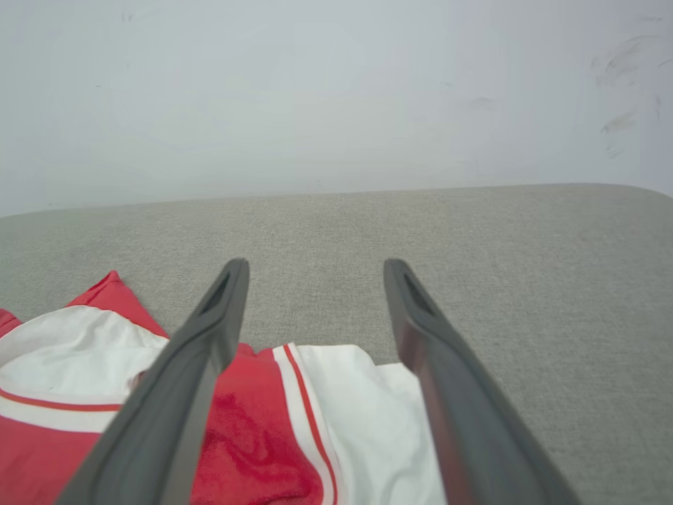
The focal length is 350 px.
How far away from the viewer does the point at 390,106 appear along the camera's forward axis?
0.553 metres

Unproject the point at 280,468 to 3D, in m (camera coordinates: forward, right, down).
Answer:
(0.173, -0.029, 0.111)

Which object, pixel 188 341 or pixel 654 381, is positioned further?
pixel 654 381

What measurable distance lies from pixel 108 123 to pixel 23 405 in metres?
0.596

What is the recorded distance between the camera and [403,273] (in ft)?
0.321

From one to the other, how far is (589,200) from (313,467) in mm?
417

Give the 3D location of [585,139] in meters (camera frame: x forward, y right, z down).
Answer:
(0.555, 0.394, -0.179)

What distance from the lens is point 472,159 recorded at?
59.0 cm

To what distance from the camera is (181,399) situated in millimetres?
65

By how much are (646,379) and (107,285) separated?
42.8cm

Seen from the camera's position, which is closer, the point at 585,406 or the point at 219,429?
the point at 219,429

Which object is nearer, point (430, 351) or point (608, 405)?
point (430, 351)

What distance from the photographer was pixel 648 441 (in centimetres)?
19.3

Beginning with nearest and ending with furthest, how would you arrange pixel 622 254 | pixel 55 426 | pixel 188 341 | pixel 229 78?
pixel 188 341
pixel 55 426
pixel 622 254
pixel 229 78

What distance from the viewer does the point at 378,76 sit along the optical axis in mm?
529

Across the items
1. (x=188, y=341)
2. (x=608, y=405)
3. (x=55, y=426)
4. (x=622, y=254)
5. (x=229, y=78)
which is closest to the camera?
(x=188, y=341)

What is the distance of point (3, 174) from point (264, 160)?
62.0cm

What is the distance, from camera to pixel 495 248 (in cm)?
33.3

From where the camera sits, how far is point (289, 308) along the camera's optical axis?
0.938 feet

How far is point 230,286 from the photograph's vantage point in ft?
0.300

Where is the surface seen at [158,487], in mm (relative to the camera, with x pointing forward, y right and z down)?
(52, -29, 38)

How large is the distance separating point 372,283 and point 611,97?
0.506m

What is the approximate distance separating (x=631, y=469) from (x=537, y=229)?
22.6 cm
